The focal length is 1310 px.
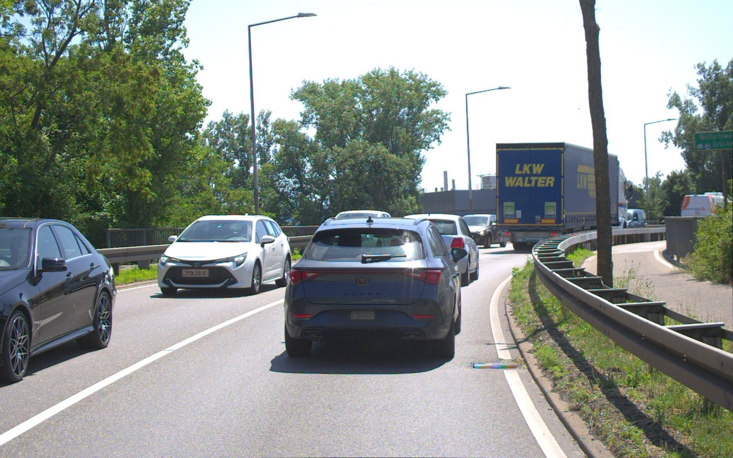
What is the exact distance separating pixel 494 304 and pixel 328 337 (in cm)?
855

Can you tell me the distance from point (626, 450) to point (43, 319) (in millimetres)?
6507

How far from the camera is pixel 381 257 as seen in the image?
40.7ft

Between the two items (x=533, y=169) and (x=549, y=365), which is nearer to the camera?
(x=549, y=365)

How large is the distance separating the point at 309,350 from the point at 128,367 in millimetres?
1782

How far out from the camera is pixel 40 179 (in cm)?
3194

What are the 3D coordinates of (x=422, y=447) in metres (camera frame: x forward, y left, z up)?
(8.42, -0.38, -1.43)

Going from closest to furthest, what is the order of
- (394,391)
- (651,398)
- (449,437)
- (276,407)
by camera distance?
(449,437), (651,398), (276,407), (394,391)

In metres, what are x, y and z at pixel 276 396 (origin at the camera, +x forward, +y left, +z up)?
(10.73, 0.71, -1.40)

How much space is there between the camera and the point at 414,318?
12251 mm

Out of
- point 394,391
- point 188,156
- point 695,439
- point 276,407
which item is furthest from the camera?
point 188,156

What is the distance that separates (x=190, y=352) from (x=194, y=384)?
2647 millimetres

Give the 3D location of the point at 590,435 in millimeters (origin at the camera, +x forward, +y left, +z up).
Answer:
(8541, -1480, -1371)

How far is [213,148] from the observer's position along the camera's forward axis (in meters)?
41.2

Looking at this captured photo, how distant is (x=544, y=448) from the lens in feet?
27.4

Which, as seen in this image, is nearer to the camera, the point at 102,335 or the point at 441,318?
the point at 441,318

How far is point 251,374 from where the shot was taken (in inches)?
479

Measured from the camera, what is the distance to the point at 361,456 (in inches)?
323

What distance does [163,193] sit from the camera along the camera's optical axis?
117ft

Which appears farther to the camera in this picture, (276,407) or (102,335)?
(102,335)

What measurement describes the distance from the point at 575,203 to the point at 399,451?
40297 mm

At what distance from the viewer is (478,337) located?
15616mm

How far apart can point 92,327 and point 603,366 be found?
19.9 ft
